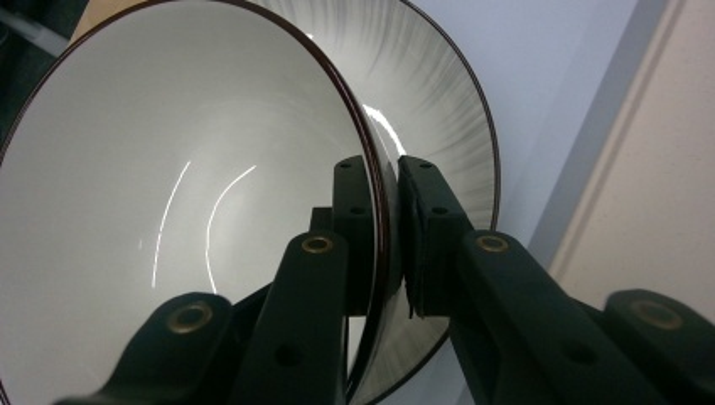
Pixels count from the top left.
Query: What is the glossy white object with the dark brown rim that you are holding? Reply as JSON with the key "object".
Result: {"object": "bowl"}
Query: what depth is the ribbed saucer at pixel <447, 108> at
Result: 137 mm
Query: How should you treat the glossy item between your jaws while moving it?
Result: Grip gently and avoid knocks
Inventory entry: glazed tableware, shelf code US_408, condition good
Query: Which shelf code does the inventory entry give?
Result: US_408
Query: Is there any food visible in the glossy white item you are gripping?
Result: No, it's empty
